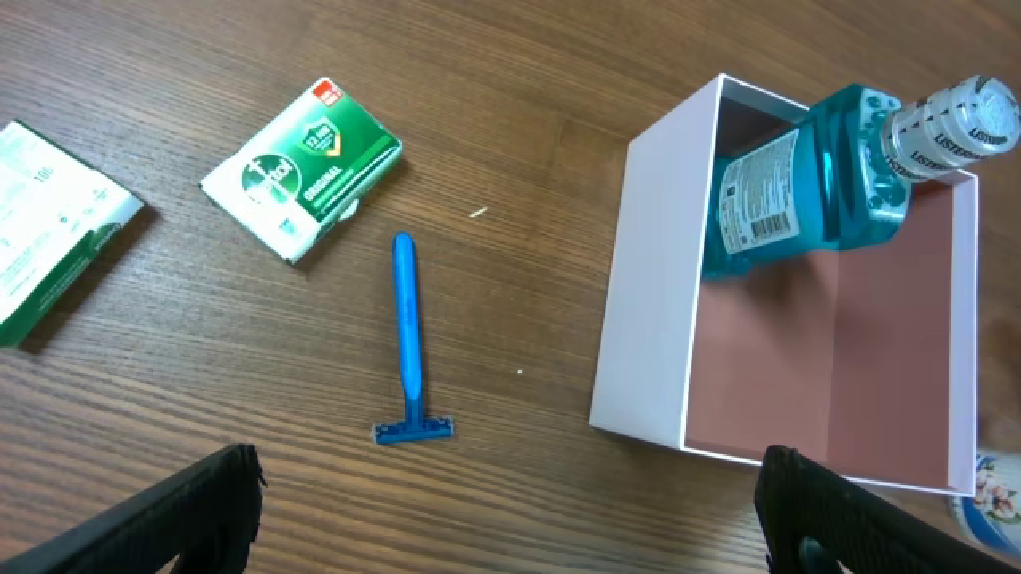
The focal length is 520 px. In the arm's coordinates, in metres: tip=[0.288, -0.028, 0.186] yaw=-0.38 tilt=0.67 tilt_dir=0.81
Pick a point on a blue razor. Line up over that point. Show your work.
Blue razor: pixel (420, 428)
Where the gripper would land: (405, 405)
Error right in the picture ≈ 0.009 m
Error up in the picture ≈ -0.012 m
Picture right, in the arm's axes = (cos(yaw), sin(yaw)) = (cos(-0.38), sin(-0.38)) = (0.929, -0.371)
Picture up, in the arm's axes = (-sin(yaw), cos(yaw)) = (0.371, 0.929)
Move = error right × picture right + error up × picture up = 0.009 × (0.929, -0.371) + (-0.012) × (0.371, 0.929) = (0.004, -0.014) m
Target = tip + move = (0.288, -0.028) + (0.004, -0.014) = (0.292, -0.042) m
Length of the move = √(0.004² + (-0.014)²) = 0.015 m
Already lined up (within 0.02 m)? 0.015 < 0.02, so yes
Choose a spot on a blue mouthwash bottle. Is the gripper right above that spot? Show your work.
Blue mouthwash bottle: pixel (814, 192)
Where the gripper would land: (405, 405)
Error right in the picture ≈ 0.185 m
Error up in the picture ≈ 0.107 m
Picture right, in the arm's axes = (cos(yaw), sin(yaw)) = (cos(-0.38), sin(-0.38)) = (0.929, -0.371)
Picture up, in the arm's axes = (-sin(yaw), cos(yaw)) = (0.371, 0.929)
Move = error right × picture right + error up × picture up = 0.185 × (0.929, -0.371) + 0.107 × (0.371, 0.929) = (0.212, 0.031) m
Target = tip + move = (0.288, -0.028) + (0.212, 0.031) = (0.500, 0.003) m
Length of the move = √(0.212² + 0.031²) = 0.214 m
Lined up (within 0.02 m)? 0.214 ≥ 0.02, so no
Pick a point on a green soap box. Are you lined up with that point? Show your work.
Green soap box: pixel (299, 174)
Where the gripper would land: (405, 405)
Error right in the picture ≈ -0.059 m
Error up in the picture ≈ 0.115 m
Picture right, in the arm's axes = (cos(yaw), sin(yaw)) = (cos(-0.38), sin(-0.38)) = (0.929, -0.371)
Picture up, in the arm's axes = (-sin(yaw), cos(yaw)) = (0.371, 0.929)
Move = error right × picture right + error up × picture up = -0.059 × (0.929, -0.371) + 0.115 × (0.371, 0.929) = (-0.012, 0.129) m
Target = tip + move = (0.288, -0.028) + (-0.012, 0.129) = (0.276, 0.101) m
Length of the move = √((-0.012)² + 0.129²) = 0.130 m
Lined up (within 0.02 m)? 0.130 ≥ 0.02, so no
